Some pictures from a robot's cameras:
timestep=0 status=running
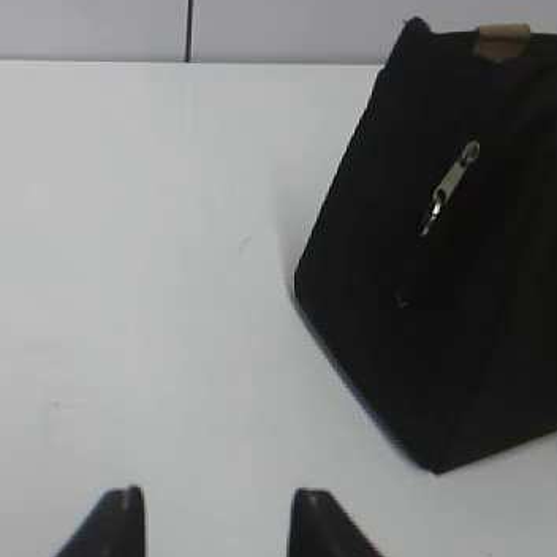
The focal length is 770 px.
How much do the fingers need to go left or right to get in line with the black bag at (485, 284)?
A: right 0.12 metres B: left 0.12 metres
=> A
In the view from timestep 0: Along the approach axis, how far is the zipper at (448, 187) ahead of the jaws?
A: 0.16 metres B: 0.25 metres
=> B
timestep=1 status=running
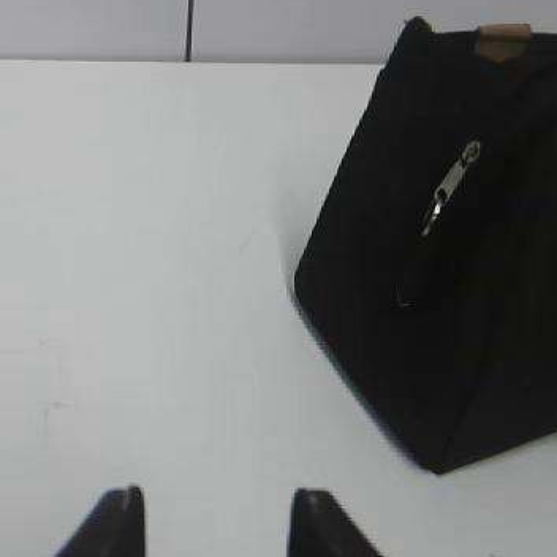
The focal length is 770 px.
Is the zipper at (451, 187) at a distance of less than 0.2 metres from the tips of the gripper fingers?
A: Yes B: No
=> B
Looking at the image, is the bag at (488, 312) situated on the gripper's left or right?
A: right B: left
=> A
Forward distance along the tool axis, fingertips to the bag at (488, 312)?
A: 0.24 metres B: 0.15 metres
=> A
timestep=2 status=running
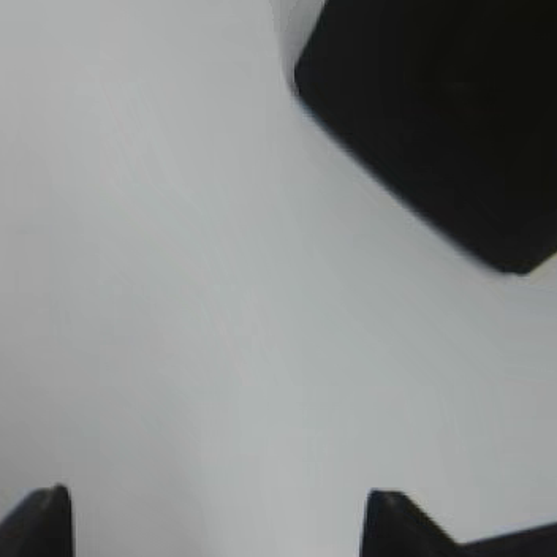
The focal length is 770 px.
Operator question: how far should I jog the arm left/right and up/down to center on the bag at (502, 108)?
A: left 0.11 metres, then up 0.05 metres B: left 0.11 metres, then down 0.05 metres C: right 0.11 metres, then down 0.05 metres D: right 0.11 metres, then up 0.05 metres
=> D
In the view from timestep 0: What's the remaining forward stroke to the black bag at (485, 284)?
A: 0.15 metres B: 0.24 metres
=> B
